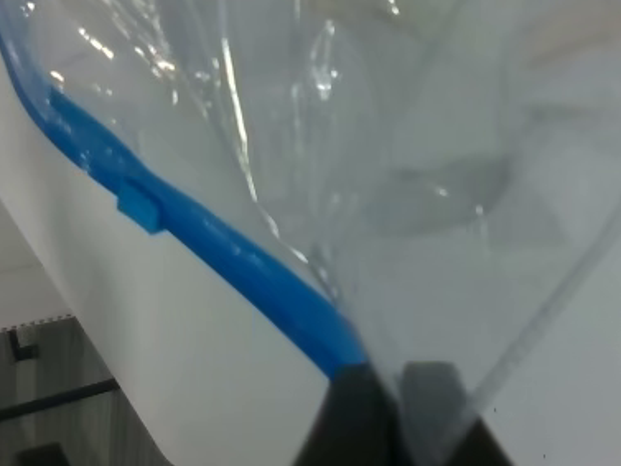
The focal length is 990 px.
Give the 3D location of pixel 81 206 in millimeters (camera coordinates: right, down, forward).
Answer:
(-137, -16, 602)

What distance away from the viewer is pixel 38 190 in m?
0.674

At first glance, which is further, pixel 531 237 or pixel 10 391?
pixel 10 391

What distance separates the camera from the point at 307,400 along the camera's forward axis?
398 mm

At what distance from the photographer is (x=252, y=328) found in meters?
0.430

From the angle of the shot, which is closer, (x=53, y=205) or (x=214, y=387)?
(x=214, y=387)

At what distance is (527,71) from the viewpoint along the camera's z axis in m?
0.259

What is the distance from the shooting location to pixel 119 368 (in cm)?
58.2

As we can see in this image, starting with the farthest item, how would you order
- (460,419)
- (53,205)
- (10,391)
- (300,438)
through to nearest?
(10,391) > (53,205) > (300,438) > (460,419)

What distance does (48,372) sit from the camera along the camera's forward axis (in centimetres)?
290.1

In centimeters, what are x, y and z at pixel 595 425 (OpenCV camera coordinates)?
(7.6, 5.1, 26.5)

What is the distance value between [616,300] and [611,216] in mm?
22

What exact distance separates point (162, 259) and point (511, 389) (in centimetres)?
25.6

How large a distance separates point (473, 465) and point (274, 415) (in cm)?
33.9

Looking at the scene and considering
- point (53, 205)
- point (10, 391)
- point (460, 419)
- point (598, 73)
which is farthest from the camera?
point (10, 391)

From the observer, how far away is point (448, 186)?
28.6 cm

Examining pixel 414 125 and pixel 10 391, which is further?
pixel 10 391

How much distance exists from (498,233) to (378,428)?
0.607 ft

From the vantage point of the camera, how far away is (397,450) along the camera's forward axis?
0.099 m

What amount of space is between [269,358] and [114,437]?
6.516 ft

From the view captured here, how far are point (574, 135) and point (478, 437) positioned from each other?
6.66 inches

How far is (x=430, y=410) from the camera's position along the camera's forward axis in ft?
0.336

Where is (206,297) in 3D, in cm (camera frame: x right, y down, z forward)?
(-4.8, 3.0, 46.7)
